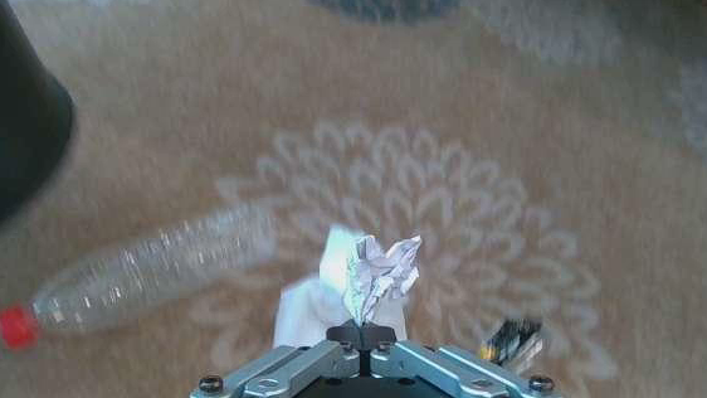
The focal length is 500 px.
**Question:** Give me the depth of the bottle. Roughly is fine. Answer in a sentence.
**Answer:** I'd estimate 408 millimeters.

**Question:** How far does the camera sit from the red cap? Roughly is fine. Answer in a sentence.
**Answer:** I'd estimate 373 millimeters.

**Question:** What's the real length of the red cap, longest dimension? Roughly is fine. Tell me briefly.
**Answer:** Looks like 31 millimeters.

